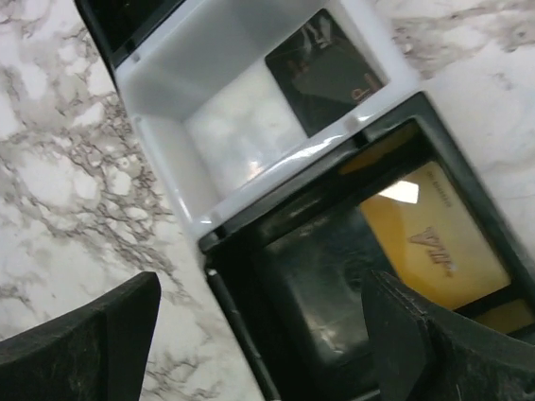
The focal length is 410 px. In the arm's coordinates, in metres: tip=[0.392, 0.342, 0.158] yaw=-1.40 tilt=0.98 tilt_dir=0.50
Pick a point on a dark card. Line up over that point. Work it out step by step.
Dark card: at (324, 71)
Going straight down, the gripper lands at: (356, 261)
Offset right in the image: about -0.018 m
Offset up in the image: about 0.127 m
Image right, in the arm's axes = (cos(yaw), sin(yaw)) = (cos(-1.40), sin(-1.40)) = (0.170, -0.985)
Image up, in the arm's axes = (-sin(yaw), cos(yaw)) = (0.985, 0.170)
Move = offset right * image right + offset up * image up = -0.018 * (0.170, -0.985) + 0.127 * (0.985, 0.170) = (0.122, 0.039) m
New position = tip + move = (0.392, 0.342) + (0.122, 0.039) = (0.514, 0.381) m
Length of the move = sqrt(0.122^2 + 0.039^2) = 0.128 m
Lined up already (within 0.02 m)? 0.128 >= 0.02, so no
